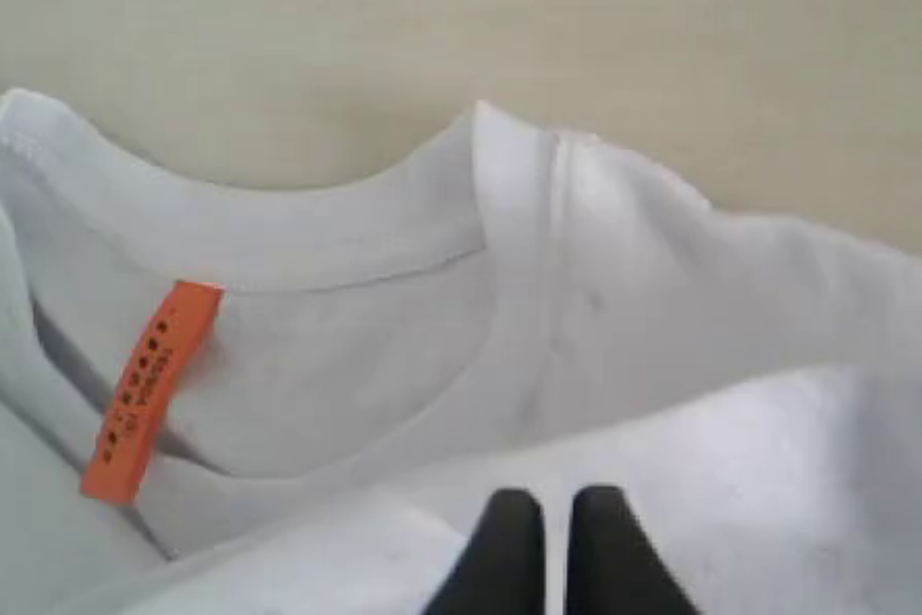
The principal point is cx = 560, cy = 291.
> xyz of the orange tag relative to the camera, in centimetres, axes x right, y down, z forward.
[-9.3, 1.0, 25.1]
